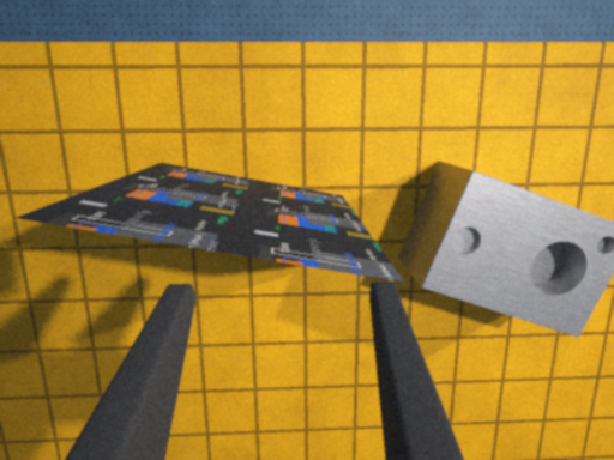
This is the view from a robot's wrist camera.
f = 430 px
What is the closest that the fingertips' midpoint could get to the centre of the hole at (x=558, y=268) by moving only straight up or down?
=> 21 cm
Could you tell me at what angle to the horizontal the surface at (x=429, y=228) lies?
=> 90 deg
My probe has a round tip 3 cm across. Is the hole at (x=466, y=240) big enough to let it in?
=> No
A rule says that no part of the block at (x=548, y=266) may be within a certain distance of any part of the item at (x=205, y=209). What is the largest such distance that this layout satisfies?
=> 6 cm
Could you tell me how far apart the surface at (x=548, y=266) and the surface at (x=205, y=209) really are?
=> 28 cm
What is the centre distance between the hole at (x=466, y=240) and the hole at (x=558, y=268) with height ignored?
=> 8 cm
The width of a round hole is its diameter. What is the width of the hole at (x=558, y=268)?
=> 4 cm
